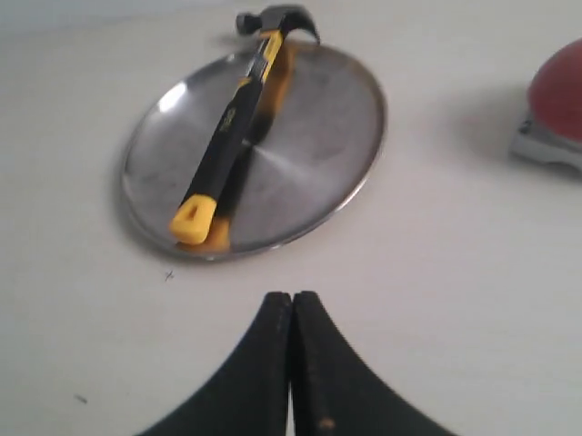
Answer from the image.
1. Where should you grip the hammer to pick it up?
Around the middle of its handle
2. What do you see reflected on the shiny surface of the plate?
The hammer's yellowish-orange reflection
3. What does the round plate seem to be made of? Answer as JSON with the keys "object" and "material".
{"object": "plate", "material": "metal"}
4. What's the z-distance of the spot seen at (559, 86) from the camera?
~301 mm
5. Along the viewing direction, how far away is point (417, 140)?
~403 mm
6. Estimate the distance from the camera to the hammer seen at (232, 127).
~412 mm
